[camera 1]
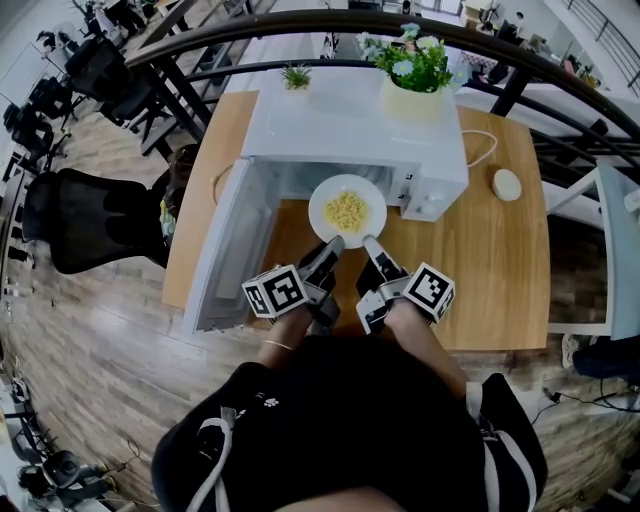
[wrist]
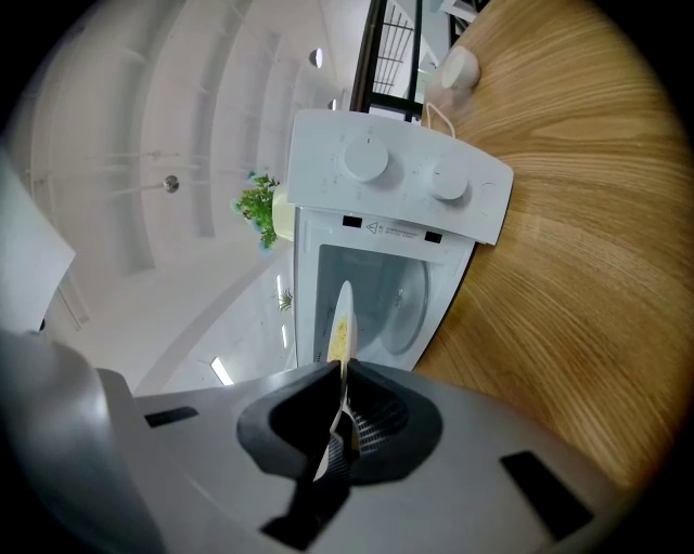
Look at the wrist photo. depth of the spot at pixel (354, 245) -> 19 cm
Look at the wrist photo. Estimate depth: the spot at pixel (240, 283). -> 181 cm
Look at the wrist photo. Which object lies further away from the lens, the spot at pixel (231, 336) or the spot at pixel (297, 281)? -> the spot at pixel (231, 336)
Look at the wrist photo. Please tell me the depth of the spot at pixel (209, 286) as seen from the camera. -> 152 cm
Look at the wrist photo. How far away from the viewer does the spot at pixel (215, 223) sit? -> 240 cm
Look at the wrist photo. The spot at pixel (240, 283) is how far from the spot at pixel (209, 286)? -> 37 cm
